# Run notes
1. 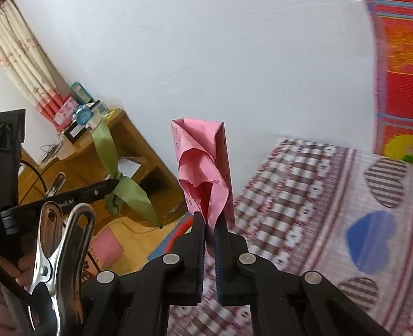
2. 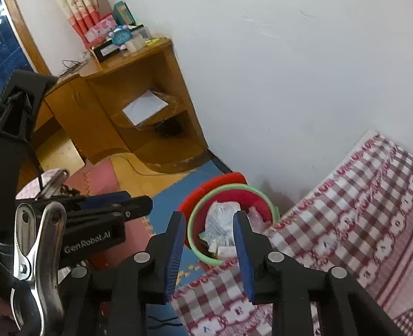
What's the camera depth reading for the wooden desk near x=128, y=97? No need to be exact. The wooden desk near x=128, y=97 sits about 1198 mm away.
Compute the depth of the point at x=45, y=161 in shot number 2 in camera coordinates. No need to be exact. That's 1631 mm.
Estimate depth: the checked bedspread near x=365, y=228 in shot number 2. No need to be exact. Estimated at 187 mm.
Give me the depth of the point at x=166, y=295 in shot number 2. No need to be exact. It's about 68 mm away.
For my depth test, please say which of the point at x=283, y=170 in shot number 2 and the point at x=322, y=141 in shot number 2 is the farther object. I'd go with the point at x=283, y=170 in shot number 2.
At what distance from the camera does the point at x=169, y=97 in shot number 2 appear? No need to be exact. Its depth is about 1083 mm.
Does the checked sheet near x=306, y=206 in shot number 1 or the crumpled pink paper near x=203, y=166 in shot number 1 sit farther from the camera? The checked sheet is the more distant one.
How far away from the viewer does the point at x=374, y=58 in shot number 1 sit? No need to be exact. The camera is 158 mm from the point at x=374, y=58 in shot number 1.
